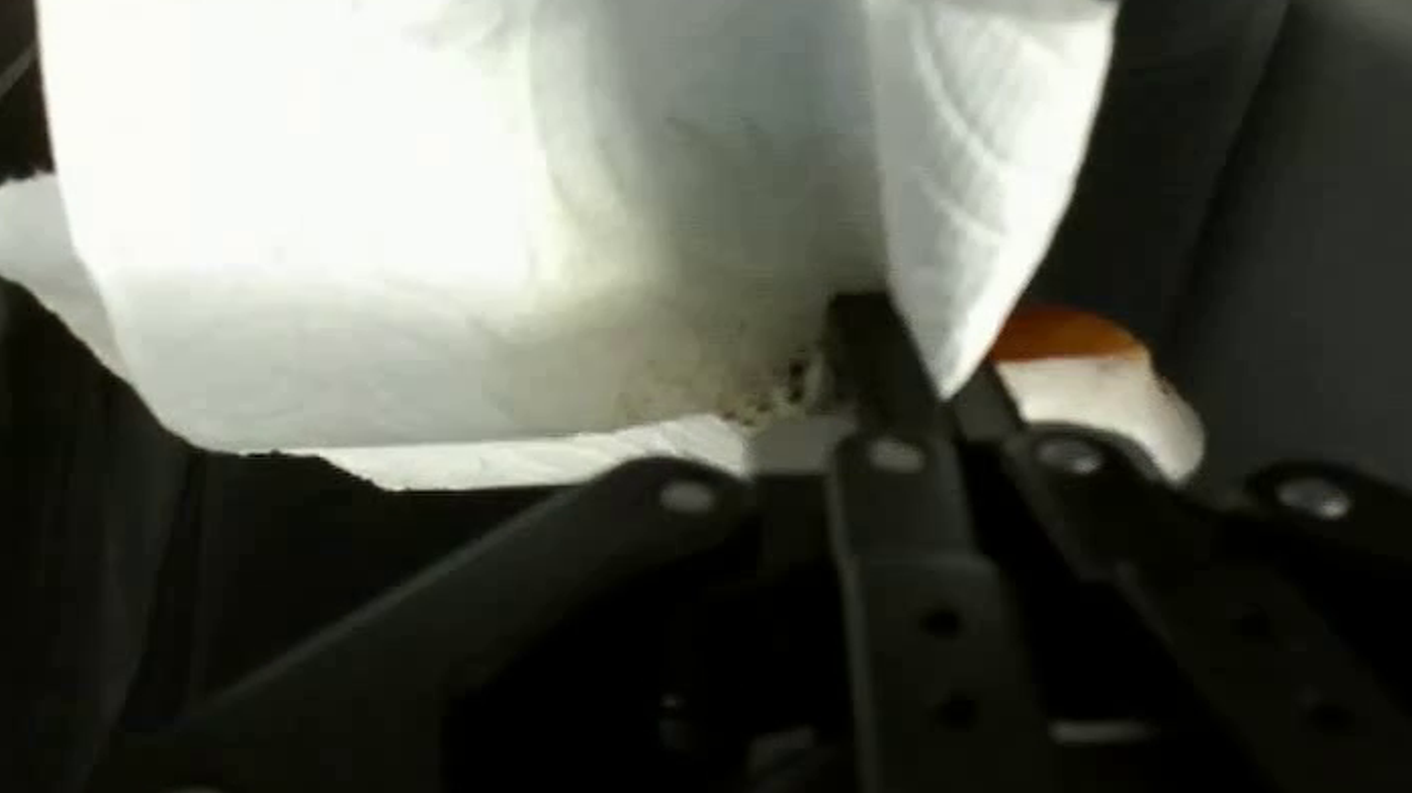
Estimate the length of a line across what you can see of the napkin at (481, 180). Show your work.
True span: about 11.6 cm
Opposite edges: (54, 174), (1075, 189)
Span in the image = sqrt((1075 - 54)^2 + (189 - 174)^2) = 1021 px
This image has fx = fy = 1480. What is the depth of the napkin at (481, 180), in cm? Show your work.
Distance from the camera = focal length * true span / span in the image = 1480 * 11.6 / 1021 = 16.8 cm
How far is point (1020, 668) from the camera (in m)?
0.093
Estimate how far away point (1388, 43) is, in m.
0.314
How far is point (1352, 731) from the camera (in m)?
0.086
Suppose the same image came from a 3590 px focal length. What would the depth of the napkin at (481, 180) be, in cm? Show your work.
Distance from the camera = focal length * true span / span in the image = 3590 * 11.6 / 1021 = 40.8 cm
